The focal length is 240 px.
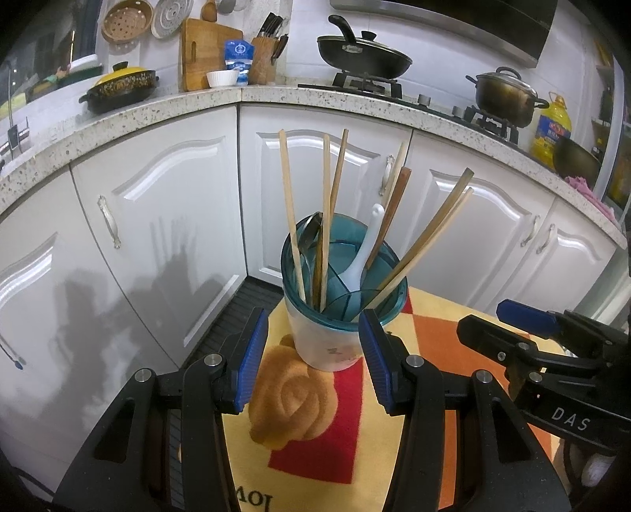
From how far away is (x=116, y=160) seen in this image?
279 millimetres

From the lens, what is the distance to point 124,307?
0.384 m

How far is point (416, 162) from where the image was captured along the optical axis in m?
0.498

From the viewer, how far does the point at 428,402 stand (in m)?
0.057

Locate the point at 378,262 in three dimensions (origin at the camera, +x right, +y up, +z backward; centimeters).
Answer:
(7.1, -0.5, -25.1)

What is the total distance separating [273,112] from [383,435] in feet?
2.195

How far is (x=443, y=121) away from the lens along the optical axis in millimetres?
397

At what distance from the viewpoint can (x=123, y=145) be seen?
280 millimetres

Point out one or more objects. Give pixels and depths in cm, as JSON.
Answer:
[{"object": "utensil holder", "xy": [342, 299], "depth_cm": 23.1}]

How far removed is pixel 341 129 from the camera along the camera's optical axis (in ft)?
1.667

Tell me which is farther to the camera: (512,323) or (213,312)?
(213,312)

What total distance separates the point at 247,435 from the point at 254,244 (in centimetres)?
70.9

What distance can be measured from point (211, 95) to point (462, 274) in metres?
0.811

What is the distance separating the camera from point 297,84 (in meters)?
0.924

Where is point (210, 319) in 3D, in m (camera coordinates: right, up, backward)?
(-0.344, -0.208, -0.748)

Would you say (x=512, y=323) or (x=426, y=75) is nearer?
(x=512, y=323)

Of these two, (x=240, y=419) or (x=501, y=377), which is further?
(x=501, y=377)

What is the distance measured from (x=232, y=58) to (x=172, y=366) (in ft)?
3.431
